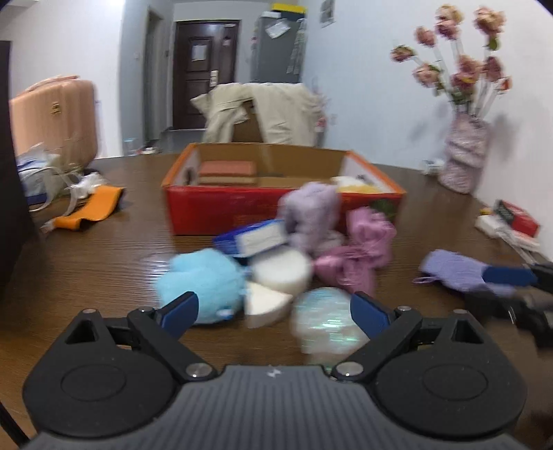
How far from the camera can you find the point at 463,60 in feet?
1.361

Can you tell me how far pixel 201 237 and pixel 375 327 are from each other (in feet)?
0.895

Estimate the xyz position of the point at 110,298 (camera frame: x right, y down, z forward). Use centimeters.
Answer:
(-17.4, 7.1, 22.5)

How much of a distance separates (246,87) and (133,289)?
109.3 cm

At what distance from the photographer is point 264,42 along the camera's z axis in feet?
7.889

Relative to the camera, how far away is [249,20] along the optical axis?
134.31 inches

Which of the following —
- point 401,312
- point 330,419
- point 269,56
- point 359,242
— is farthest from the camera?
point 269,56

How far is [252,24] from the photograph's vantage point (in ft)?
11.332

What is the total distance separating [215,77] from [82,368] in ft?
16.211

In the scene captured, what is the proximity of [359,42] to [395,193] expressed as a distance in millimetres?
1553

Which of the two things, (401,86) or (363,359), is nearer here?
(363,359)

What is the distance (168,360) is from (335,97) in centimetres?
207.2

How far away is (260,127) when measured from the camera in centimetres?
112.5

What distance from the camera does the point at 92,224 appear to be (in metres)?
0.330

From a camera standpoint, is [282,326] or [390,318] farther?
[282,326]

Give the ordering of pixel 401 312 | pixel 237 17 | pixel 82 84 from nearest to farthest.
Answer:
pixel 401 312 < pixel 82 84 < pixel 237 17

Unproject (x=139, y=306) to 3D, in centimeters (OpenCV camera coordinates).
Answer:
(-13.7, 7.5, 22.5)

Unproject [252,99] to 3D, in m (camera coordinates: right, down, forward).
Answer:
(-0.108, -0.604, 1.072)

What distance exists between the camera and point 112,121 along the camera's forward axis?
218.7 centimetres

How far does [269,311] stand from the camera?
22.0 centimetres

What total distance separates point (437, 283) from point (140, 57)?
3.646 metres

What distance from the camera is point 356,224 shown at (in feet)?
0.994

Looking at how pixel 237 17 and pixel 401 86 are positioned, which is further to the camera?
pixel 237 17
